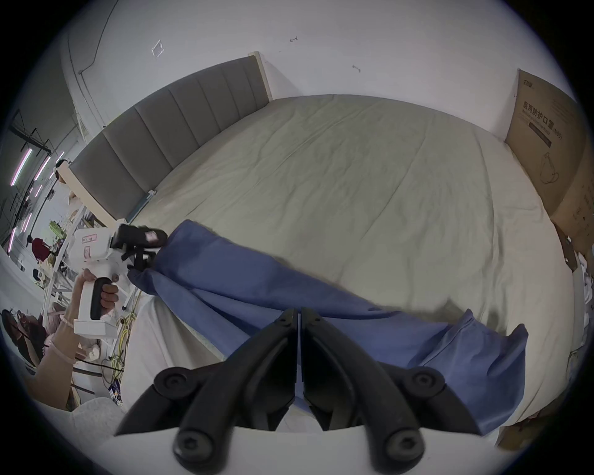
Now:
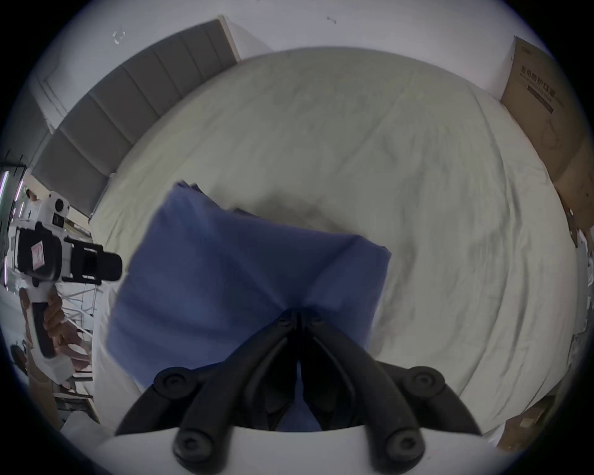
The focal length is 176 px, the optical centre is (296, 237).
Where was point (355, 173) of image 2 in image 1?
[377, 231]
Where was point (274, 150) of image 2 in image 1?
[321, 208]
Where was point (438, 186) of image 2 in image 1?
[434, 239]
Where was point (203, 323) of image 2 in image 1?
hidden
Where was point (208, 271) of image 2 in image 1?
[275, 292]
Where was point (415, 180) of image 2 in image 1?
[418, 236]
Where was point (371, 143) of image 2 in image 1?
[389, 207]
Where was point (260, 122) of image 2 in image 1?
[307, 180]
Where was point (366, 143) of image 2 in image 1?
[386, 207]
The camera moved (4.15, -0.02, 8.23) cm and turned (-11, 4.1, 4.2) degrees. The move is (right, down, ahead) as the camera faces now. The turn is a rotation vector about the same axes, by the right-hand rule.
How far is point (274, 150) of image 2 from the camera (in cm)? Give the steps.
In image 1: (321, 208)
Lens distortion: too large to triangulate
Estimated depth ~ 19.5 cm
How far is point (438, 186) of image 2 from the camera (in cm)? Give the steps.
In image 1: (434, 239)
Lens distortion: too large to triangulate
Estimated depth ~ 14.3 cm
